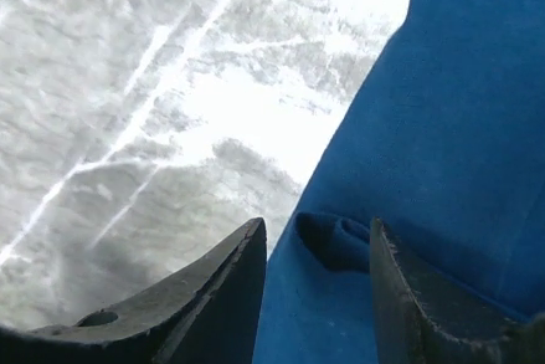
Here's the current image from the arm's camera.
How far do the fingertips need to slide left or right to match up with the blue cloth at pixel (530, 131) (metres)?
Answer:
right: 0.061
how much further forward from fingertips to the blue cloth at pixel (530, 131)
[metres] Number only.
Answer:
0.015
